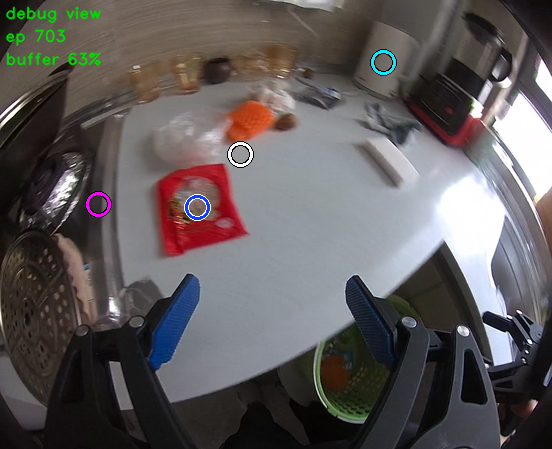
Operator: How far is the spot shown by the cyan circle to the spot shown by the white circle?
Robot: 53.1cm
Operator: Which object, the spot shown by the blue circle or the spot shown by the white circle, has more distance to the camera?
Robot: The spot shown by the white circle
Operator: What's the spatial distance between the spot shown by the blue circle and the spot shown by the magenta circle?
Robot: 14.9cm
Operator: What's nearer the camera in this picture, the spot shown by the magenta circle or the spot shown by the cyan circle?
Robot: The spot shown by the magenta circle
